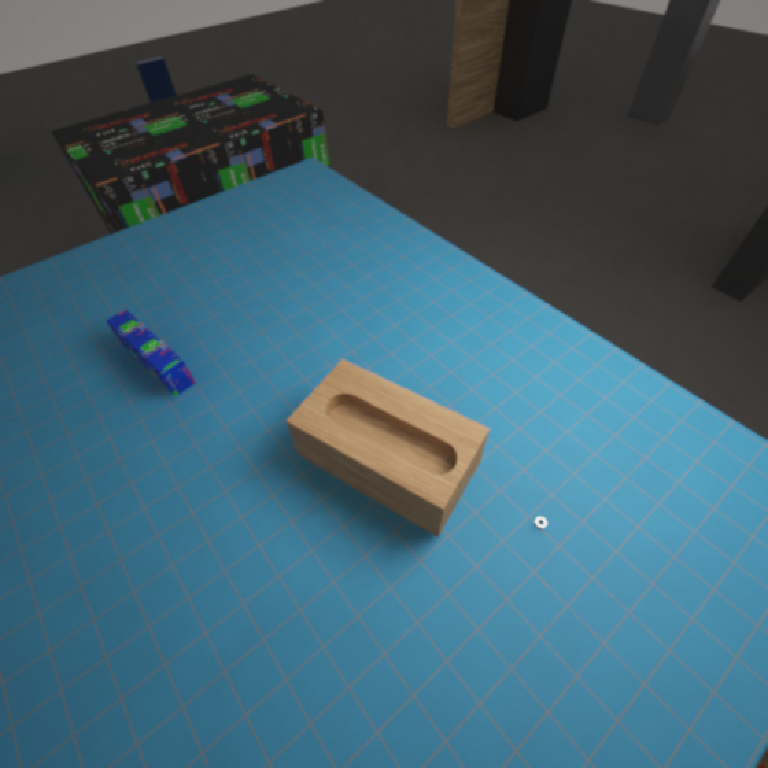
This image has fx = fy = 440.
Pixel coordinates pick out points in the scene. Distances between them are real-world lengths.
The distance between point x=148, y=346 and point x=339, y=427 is 11.1 inches.
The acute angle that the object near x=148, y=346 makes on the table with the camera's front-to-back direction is 46 degrees.
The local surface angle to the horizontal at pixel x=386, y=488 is 90 degrees.
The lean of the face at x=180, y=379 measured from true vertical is 0 degrees.
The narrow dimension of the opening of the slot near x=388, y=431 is 1.4 inches.
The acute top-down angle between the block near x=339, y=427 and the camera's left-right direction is 32 degrees.
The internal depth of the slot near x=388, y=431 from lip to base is 0.7 inches.
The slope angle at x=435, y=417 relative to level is 0 degrees.
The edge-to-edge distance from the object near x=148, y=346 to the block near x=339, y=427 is 7.0 inches.
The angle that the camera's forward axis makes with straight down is 38 degrees.
